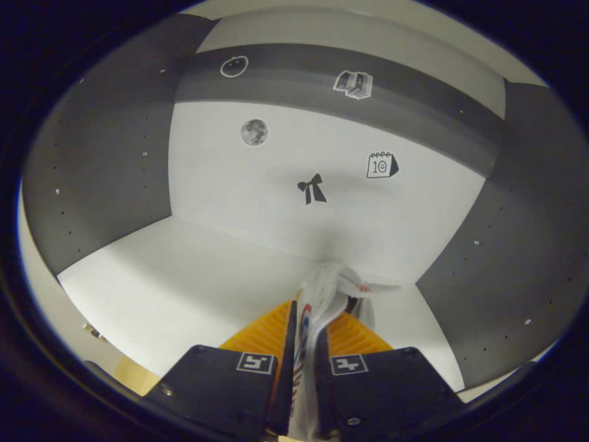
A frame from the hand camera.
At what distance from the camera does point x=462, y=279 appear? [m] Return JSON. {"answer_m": 0.180}
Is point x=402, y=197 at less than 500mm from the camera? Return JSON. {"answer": true}
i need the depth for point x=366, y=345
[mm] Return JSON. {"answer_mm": 81}
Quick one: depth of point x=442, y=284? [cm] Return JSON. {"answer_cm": 22.1}
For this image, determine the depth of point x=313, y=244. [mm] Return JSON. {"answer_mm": 305}
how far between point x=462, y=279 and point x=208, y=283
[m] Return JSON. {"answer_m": 0.331}
